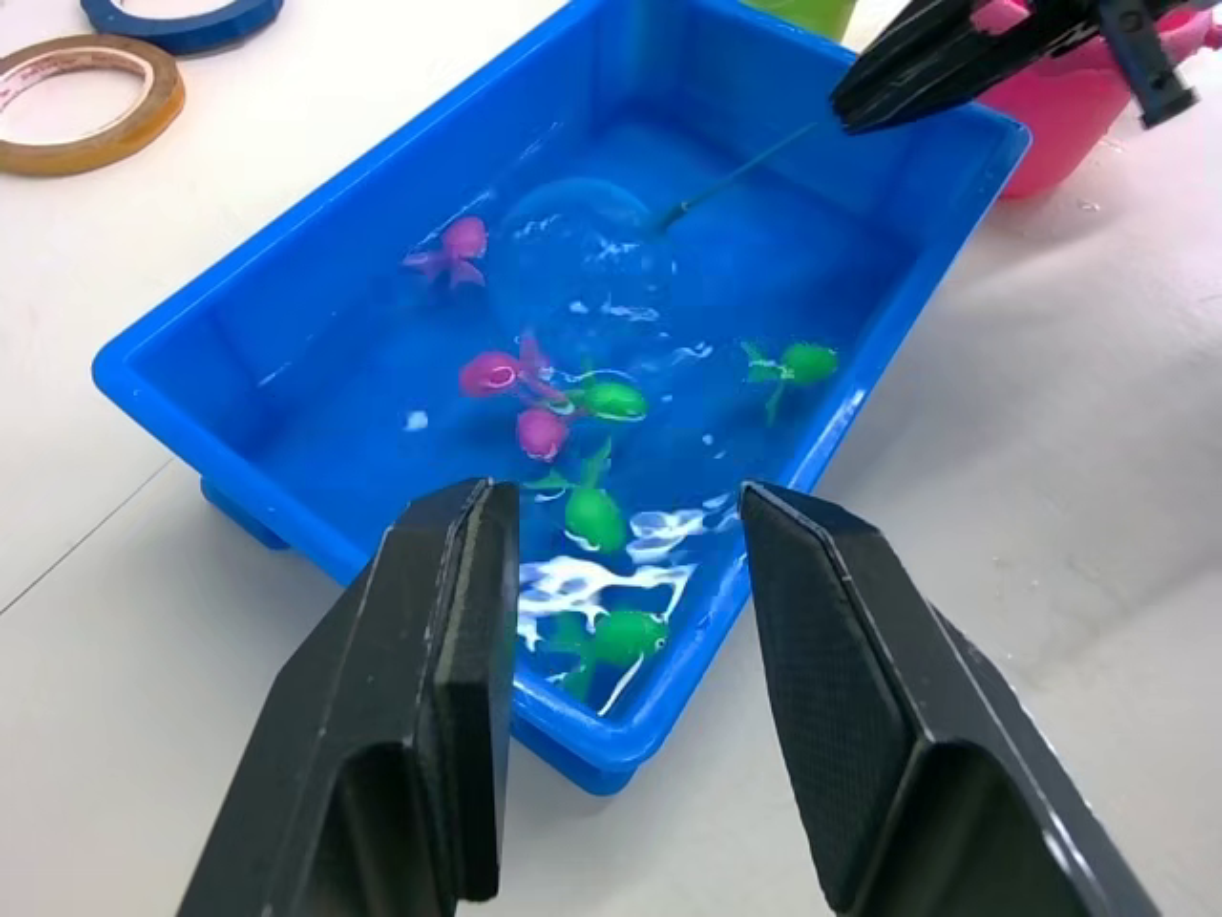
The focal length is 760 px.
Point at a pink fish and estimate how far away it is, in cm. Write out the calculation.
Location: (464, 239)
Edge pixels: (417, 252), (484, 252)
Span in pixels = 484 − 417 = 67 px
Real span ≈ 2.8 cm
Depth = focal length × real span / span in pixels = 760 × 2.8 / 67 = 31.8 cm
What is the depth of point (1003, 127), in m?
0.286
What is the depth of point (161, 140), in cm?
40.4
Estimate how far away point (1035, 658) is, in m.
0.273
